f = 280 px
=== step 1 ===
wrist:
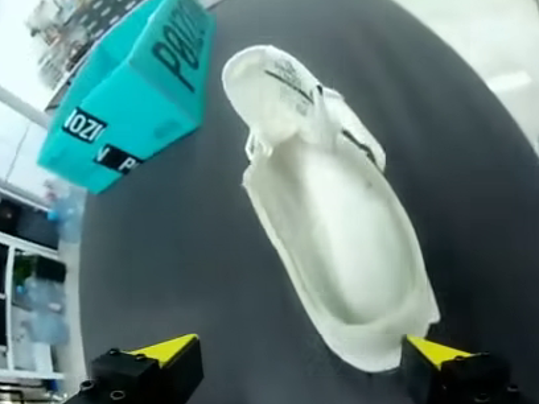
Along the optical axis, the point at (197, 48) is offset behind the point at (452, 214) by 25.1 centimeters.
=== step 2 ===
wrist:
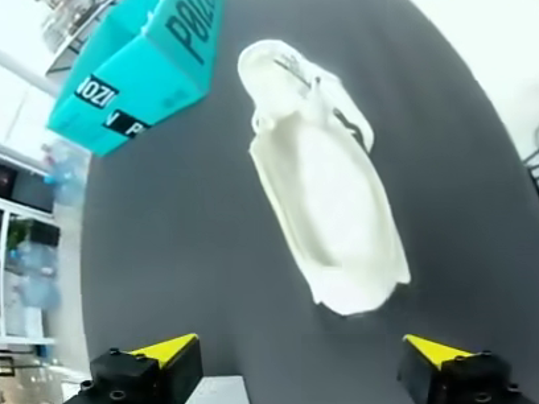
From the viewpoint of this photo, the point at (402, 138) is 27.1 centimeters away.
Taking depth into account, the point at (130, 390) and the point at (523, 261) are 30.8 centimeters apart.
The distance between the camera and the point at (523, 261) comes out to 18.0 centimeters.
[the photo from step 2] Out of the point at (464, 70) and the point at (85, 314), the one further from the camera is the point at (85, 314).
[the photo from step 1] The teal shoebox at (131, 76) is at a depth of 29.3 centimeters.
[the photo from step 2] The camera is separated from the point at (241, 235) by 31.4 centimeters.
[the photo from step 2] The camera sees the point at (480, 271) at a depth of 19.9 centimeters.
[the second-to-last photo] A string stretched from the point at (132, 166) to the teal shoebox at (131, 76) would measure 18.8 centimeters.
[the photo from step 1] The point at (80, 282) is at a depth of 43.2 centimeters.
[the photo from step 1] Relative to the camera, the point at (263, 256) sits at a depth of 27.1 centimeters.
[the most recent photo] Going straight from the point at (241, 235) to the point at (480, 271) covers 25.5 centimeters.
